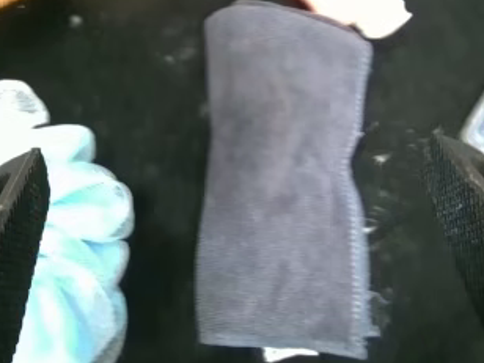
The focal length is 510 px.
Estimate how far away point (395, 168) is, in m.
0.30
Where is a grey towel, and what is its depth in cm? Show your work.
Pixel: (283, 250)
Edges: (285, 8), (285, 346)
Size in the image = 346 − 8 = 338 px
True size ≈ 17.2 cm
Depth = focal length × true size ÷ size in the image = 510 × 17.2 ÷ 338 = 26.0 cm
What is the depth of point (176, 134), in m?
0.28
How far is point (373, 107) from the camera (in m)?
0.31
